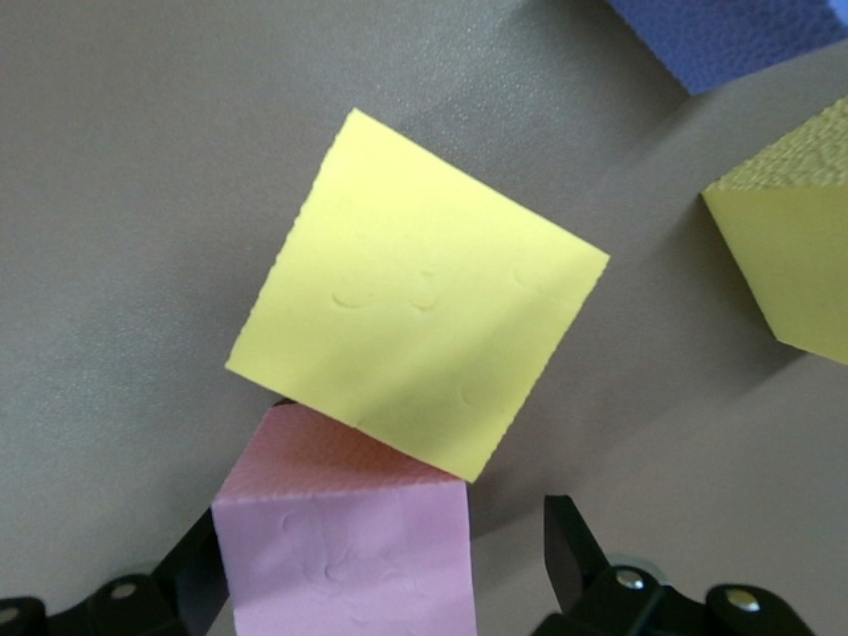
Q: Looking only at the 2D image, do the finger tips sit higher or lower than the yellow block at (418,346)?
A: Lower
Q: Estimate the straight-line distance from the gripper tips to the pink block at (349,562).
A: 47 mm
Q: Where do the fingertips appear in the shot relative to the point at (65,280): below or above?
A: Below
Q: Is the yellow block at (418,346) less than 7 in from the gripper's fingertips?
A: Yep
